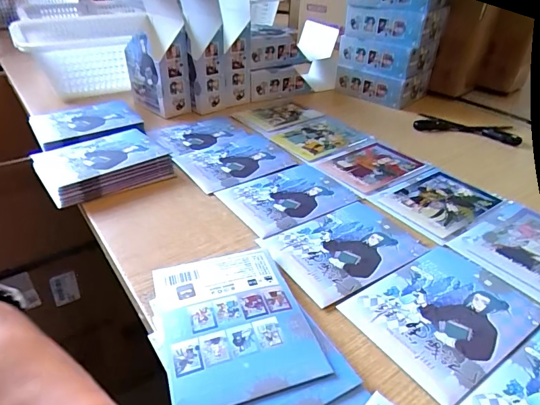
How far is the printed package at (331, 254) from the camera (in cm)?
39.9
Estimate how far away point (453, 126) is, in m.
0.65
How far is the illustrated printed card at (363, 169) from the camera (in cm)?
53.7
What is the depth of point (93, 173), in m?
0.49
